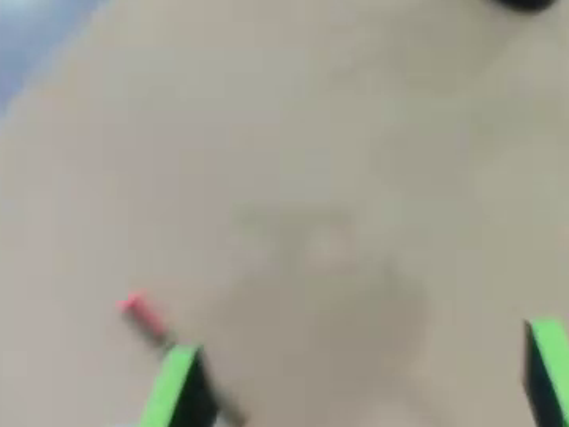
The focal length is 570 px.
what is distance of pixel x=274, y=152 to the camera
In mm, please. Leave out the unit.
442
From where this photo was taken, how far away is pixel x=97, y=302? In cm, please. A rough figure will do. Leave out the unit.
44
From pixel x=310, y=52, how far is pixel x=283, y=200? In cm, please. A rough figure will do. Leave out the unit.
12
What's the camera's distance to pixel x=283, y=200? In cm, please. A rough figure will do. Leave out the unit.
44
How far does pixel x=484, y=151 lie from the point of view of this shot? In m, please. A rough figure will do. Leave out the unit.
0.43
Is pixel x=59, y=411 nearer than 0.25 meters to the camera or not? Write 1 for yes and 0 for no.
0
